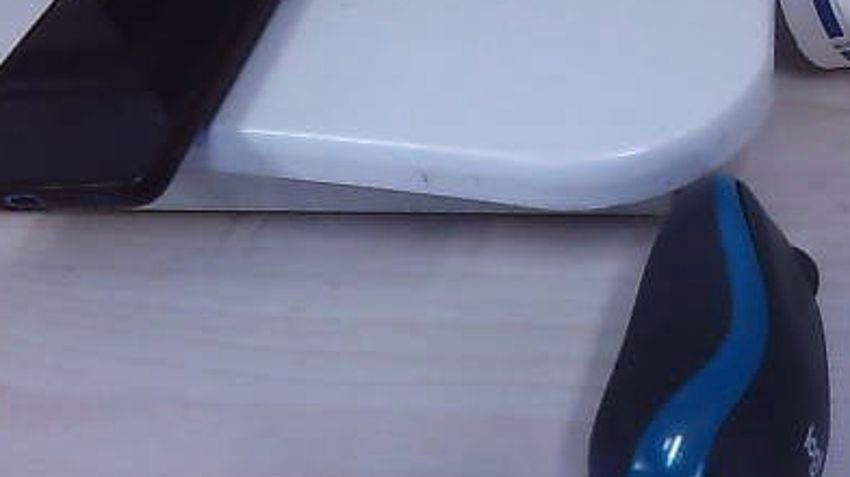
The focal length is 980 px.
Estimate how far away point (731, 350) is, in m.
0.196
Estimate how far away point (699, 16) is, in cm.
27.9
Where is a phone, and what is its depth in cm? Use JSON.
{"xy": [85, 120], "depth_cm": 27.2}
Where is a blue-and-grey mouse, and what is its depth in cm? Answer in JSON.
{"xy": [712, 423], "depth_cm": 18.9}
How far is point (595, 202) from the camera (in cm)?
24.9
